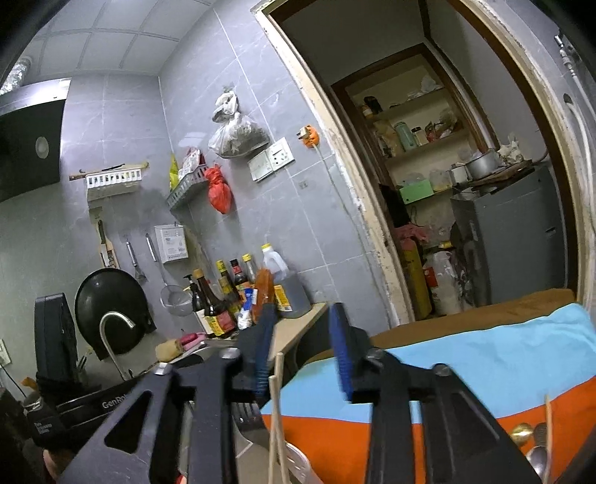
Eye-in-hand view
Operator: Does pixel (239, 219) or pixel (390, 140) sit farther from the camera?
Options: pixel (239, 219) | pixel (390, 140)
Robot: pixel (390, 140)
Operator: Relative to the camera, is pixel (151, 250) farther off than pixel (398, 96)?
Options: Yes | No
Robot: No
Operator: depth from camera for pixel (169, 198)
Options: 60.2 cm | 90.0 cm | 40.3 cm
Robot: 90.0 cm
